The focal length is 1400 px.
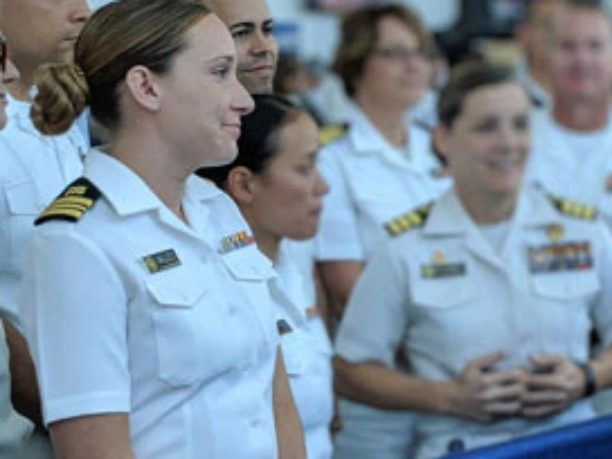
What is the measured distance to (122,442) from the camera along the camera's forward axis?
186cm

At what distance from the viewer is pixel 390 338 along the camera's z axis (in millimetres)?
3061

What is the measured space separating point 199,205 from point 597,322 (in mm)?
1343

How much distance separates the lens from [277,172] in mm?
2699

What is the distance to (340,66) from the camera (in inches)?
167

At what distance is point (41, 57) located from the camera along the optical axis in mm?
2397

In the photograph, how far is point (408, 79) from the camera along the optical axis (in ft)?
13.5

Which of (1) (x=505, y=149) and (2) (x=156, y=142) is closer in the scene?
(2) (x=156, y=142)

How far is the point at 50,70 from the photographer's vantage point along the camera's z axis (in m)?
2.03

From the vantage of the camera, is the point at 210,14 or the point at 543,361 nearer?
the point at 210,14

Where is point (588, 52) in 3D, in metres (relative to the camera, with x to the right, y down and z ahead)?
(0.87, -0.55, 4.27)

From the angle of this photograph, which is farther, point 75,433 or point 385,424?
point 385,424

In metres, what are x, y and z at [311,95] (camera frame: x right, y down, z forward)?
(0.03, -0.80, 8.30)

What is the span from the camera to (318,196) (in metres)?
2.81

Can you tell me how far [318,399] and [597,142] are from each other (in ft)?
6.86

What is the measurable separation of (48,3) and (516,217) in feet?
4.10

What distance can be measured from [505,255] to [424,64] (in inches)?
55.3

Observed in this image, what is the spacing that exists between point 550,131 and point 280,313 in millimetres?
2248

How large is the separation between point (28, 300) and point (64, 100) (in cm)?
29

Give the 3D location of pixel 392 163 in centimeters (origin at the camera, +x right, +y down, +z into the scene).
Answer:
(25, -19, 406)

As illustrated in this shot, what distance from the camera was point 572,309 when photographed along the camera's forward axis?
10.0ft
